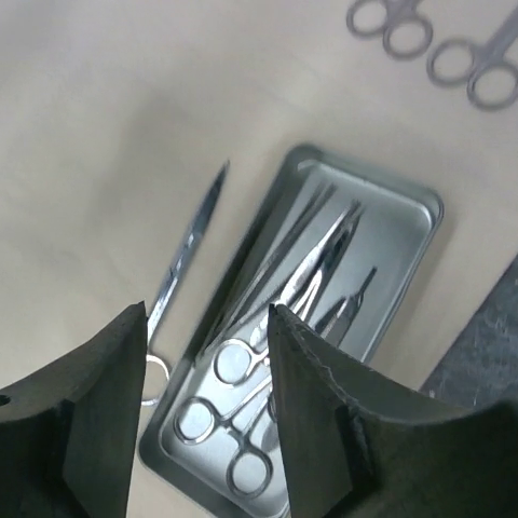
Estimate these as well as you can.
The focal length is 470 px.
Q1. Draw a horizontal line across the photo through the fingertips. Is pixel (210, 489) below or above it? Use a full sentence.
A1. In the photo, pixel (210, 489) is below the fingertips.

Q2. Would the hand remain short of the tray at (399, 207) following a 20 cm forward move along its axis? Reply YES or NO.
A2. NO.

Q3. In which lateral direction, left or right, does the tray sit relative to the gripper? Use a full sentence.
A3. With respect to the fingers, the tray is located on the right.

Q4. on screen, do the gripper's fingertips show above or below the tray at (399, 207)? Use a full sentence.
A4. In the shot, the gripper's fingertips are below the tray at (399, 207).

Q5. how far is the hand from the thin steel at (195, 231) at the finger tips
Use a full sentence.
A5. The gap from the gripper tips to the thin steel at (195, 231) is around 15.0 cm.

